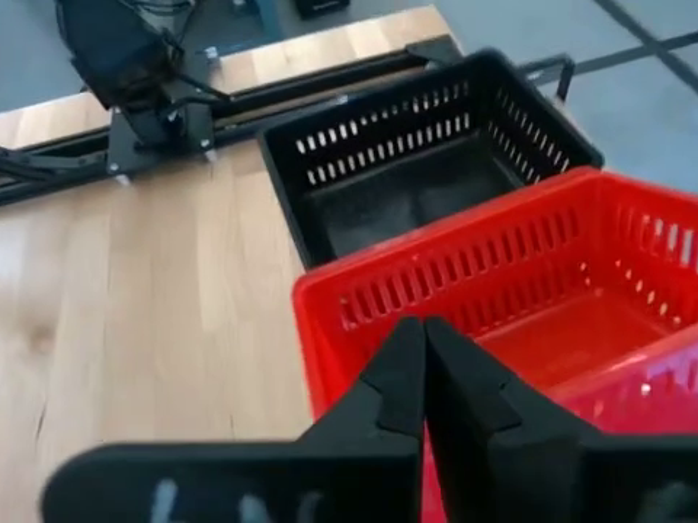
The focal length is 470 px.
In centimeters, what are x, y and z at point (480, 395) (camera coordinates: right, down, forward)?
(2.0, 2.0, 7.0)

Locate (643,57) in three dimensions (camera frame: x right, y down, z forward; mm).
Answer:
(1047, -727, 1598)

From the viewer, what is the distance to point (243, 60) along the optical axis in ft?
2.174

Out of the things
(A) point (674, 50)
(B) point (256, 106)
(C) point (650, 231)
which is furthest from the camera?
(A) point (674, 50)

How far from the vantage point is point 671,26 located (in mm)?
1679

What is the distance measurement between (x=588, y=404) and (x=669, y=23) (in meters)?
2.139

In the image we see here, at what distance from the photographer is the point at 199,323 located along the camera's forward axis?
17.61 inches

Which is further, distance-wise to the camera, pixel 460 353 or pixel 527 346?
pixel 527 346

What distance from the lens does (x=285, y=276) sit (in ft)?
1.518

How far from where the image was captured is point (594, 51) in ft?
5.437

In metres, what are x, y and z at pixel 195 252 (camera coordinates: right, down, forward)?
(-0.157, -0.010, 0.497)

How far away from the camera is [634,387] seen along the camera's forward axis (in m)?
0.138

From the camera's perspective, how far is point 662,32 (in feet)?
5.456

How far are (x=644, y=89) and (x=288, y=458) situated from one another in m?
1.870

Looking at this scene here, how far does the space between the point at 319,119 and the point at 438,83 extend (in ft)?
0.272

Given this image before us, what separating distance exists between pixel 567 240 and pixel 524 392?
177mm

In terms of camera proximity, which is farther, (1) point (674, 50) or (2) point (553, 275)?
(1) point (674, 50)

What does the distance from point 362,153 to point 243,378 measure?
217 millimetres

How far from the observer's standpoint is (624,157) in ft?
4.432

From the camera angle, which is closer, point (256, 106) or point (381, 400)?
point (381, 400)

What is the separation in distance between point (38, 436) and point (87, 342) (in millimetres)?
86

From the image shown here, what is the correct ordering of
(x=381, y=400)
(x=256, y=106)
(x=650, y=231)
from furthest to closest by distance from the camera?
1. (x=256, y=106)
2. (x=650, y=231)
3. (x=381, y=400)

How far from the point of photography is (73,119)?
2.117ft
